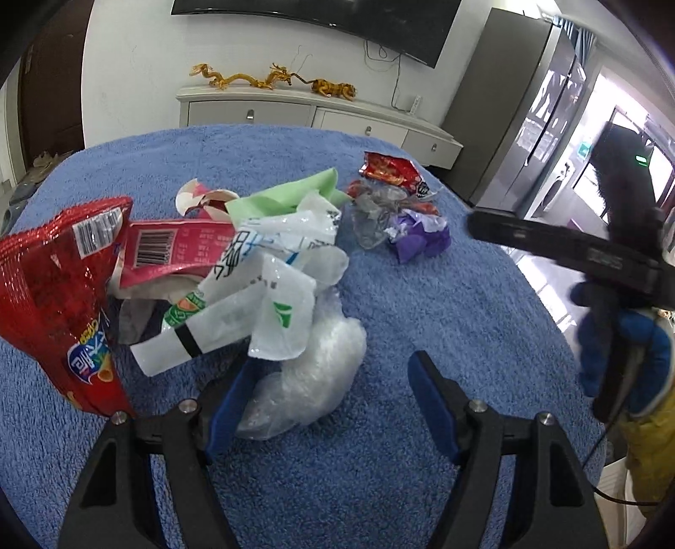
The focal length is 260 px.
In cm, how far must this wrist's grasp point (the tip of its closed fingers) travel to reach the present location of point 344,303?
4.1

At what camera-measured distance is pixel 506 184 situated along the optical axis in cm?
161.0

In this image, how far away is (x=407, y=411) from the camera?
126 mm

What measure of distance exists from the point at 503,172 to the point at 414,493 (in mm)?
2035

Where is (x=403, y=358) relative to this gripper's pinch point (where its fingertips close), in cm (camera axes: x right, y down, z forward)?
(4.2, 0.9, 1.7)

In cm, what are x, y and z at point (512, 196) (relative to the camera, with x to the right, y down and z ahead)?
(156.6, -77.7, 178.3)

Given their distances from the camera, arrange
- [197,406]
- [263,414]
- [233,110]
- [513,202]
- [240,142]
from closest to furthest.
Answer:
[197,406] < [263,414] < [240,142] < [233,110] < [513,202]

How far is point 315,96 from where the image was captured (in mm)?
1024

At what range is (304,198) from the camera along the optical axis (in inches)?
4.97

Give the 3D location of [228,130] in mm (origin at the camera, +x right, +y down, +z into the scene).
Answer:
(-149, -217, 296)

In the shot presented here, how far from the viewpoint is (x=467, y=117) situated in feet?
4.79

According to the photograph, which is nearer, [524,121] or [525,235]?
[525,235]

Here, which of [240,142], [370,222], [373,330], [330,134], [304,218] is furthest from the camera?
[330,134]

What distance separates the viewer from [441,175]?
184.0 cm

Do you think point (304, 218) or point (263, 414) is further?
point (304, 218)

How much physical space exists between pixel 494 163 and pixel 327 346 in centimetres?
193.6

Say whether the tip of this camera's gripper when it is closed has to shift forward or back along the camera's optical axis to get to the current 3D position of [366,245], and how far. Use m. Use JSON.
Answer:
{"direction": "forward", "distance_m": 0.068}

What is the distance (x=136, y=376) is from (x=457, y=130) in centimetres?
220.8

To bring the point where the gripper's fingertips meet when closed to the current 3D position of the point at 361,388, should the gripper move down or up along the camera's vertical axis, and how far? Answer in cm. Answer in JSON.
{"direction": "down", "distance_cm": 2.0}

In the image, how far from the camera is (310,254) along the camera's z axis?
4.16 inches

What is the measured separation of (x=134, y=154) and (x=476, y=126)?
203.3 centimetres

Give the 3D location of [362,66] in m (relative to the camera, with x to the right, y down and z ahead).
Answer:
(0.166, -1.284, 1.121)

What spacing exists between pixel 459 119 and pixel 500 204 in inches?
31.13

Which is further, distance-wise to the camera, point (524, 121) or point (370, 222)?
point (524, 121)

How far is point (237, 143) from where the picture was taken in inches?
10.83

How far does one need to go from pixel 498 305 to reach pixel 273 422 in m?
0.22

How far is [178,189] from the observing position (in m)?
0.20
